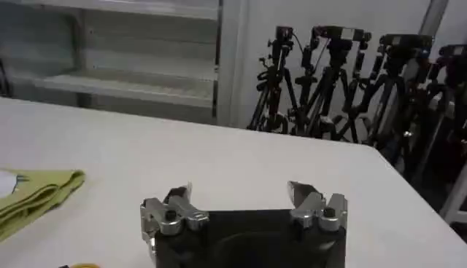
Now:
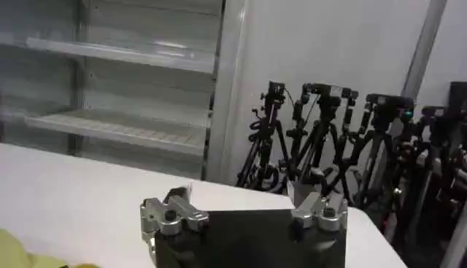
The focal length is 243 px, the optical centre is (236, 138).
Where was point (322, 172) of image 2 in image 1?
[331, 120]
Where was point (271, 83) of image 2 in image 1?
[278, 27]
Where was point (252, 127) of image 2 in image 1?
[259, 77]
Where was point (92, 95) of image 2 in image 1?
[94, 54]
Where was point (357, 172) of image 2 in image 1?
[366, 119]
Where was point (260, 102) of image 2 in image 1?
[268, 49]
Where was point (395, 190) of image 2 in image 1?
[405, 133]
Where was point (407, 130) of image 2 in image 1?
[421, 72]
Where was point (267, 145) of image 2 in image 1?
[276, 93]
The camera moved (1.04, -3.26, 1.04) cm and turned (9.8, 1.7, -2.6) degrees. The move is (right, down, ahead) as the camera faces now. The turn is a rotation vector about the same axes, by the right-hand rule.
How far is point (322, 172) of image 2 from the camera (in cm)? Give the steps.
Match in image 1: (331, 120)
Lens distortion: small
Without the rotation = (331, 120) rotated by (-9.8, -1.7, 2.6) degrees = (323, 166)
Shift in y = 166 - 172 = -6 px, too small to triangulate
Estimated depth: about 124.4 cm
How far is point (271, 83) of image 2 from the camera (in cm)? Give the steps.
Match in image 1: (278, 27)
Lens distortion: small
Without the rotation = (278, 27) rotated by (-9.8, -1.7, 2.6) degrees = (272, 76)
Shift in y = 76 - 83 = -7 px, too small to triangulate
Estimated depth: about 104.7 cm
